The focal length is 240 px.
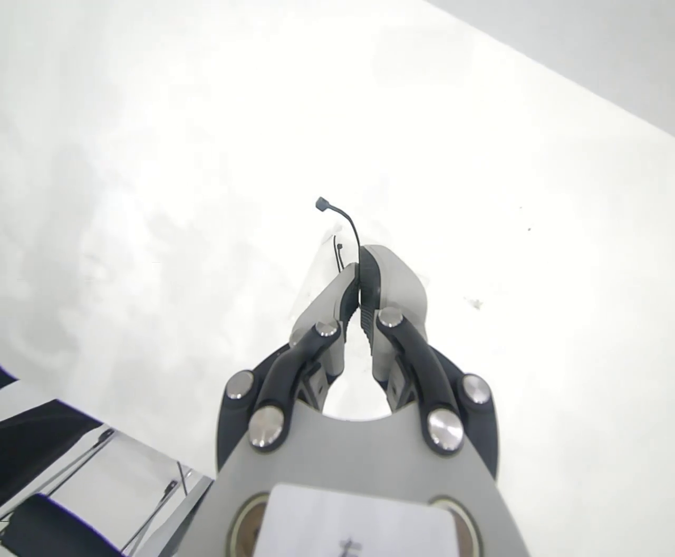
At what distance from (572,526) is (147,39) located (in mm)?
668

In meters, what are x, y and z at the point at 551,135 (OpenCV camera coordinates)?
(0.149, -0.096, 0.181)

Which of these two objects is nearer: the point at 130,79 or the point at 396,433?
the point at 396,433

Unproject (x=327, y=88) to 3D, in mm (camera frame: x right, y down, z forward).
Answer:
(-25, -142, 194)

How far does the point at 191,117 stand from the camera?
8.37 inches

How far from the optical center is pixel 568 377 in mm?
229

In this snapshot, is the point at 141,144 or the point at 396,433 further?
the point at 141,144

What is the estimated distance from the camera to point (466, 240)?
210 millimetres

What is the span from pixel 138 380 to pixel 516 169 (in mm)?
473

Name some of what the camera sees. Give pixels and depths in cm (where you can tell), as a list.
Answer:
- thin black zip tie (350, 220)
- white table (157, 132): 21.9 cm

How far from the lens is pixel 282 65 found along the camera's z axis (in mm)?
193

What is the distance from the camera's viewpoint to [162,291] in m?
0.261

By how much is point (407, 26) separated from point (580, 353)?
31.7cm

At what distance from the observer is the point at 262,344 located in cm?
26.5

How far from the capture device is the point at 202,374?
284 mm

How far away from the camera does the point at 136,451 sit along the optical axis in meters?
1.328

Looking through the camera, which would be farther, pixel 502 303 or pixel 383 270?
pixel 502 303

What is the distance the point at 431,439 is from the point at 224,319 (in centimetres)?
26.7
